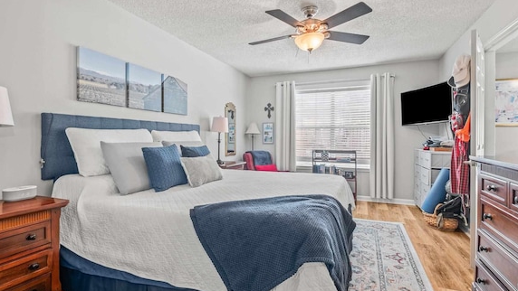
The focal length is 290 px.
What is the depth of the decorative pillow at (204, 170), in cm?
255.9
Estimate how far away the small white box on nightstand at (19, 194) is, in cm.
183.3
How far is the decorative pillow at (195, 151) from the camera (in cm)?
285.5
